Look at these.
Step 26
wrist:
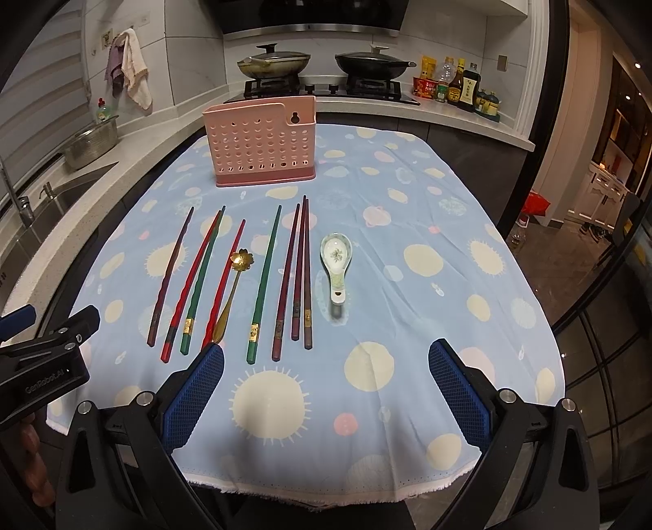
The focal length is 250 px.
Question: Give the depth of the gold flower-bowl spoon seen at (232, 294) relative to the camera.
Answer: 260mm

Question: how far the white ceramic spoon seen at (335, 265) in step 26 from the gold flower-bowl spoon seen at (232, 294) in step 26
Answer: 120mm

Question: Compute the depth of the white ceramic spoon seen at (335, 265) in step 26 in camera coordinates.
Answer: 287mm

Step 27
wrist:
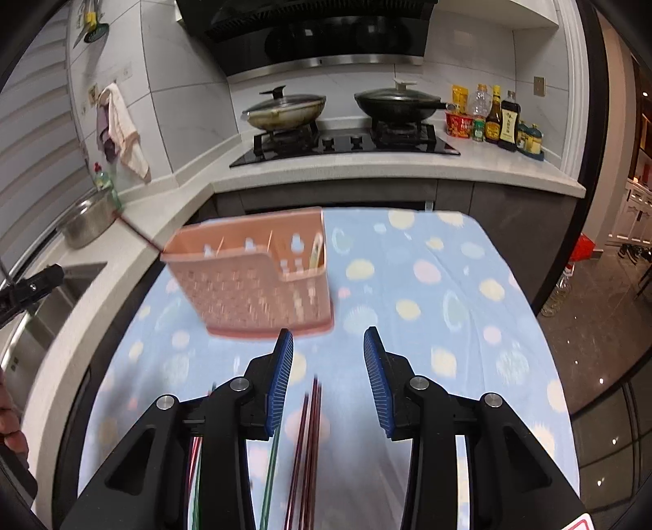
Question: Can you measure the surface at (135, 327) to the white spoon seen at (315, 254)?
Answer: 344mm

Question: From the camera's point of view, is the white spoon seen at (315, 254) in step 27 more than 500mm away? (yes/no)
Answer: no

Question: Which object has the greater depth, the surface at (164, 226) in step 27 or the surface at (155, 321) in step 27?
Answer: the surface at (164, 226) in step 27

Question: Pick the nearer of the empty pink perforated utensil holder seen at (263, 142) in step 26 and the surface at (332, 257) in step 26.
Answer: the surface at (332, 257) in step 26

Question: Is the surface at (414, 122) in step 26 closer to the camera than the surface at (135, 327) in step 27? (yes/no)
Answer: no

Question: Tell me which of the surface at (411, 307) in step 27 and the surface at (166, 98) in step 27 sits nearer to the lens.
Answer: the surface at (411, 307) in step 27

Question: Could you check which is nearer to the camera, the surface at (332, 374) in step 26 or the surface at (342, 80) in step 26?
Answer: the surface at (332, 374) in step 26

